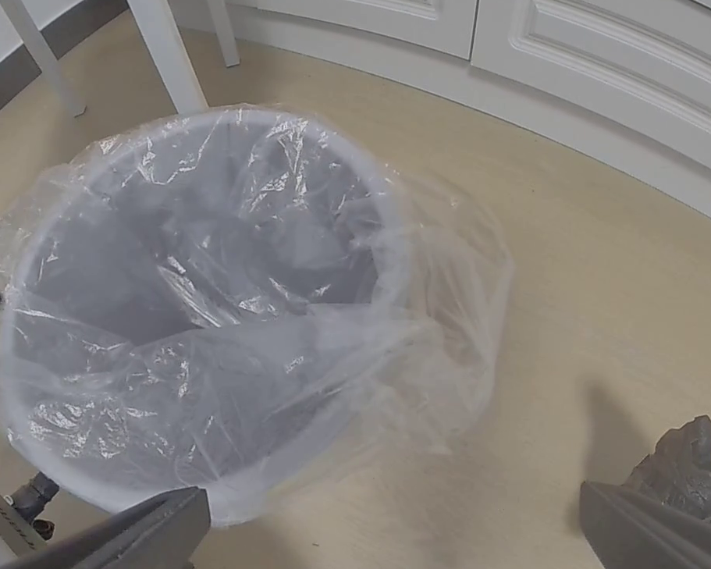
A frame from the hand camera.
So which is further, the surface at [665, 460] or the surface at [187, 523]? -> the surface at [665, 460]
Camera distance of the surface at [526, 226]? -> 472 millimetres
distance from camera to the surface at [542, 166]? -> 516 millimetres
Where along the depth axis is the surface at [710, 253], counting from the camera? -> 427 millimetres
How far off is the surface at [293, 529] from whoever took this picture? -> 338 millimetres
